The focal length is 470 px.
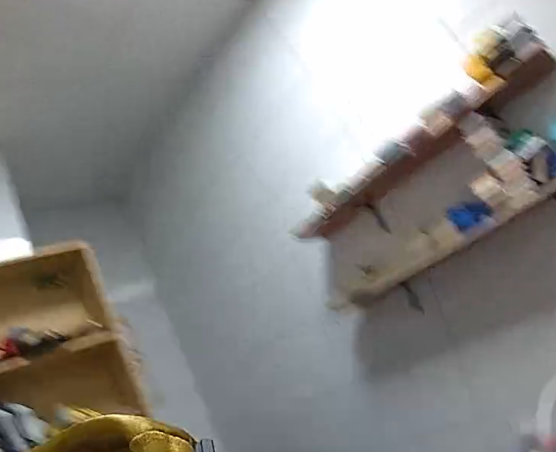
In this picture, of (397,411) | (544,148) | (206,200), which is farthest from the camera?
(206,200)

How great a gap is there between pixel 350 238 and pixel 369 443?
85.8 centimetres

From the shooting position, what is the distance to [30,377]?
1.505 m

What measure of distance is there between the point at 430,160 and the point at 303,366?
3.632 ft

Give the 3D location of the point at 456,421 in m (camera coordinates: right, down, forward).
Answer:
(0.688, 0.664, 1.529)

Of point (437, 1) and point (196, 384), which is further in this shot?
point (196, 384)

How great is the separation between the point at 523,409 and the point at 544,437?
127 mm

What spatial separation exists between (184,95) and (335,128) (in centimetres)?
105.6

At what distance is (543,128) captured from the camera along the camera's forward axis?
123.5 cm

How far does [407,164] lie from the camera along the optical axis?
1.524 m

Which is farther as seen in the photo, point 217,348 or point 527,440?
point 217,348

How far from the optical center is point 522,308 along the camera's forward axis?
1.363 m

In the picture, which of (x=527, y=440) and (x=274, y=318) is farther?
(x=274, y=318)

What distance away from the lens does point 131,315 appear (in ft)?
8.849

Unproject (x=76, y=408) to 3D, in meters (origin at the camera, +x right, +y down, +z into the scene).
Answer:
(-0.750, 0.678, 1.548)

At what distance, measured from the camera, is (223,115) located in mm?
2336

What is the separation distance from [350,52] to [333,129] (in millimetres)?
324

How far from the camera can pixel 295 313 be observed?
210.3 cm

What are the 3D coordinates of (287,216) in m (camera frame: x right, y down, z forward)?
(0.041, -0.042, 2.090)

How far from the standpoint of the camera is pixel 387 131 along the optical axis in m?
1.682

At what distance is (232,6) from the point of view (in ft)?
6.953

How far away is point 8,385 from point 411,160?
1636mm

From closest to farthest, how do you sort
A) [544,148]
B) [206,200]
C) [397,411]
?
[544,148] < [397,411] < [206,200]
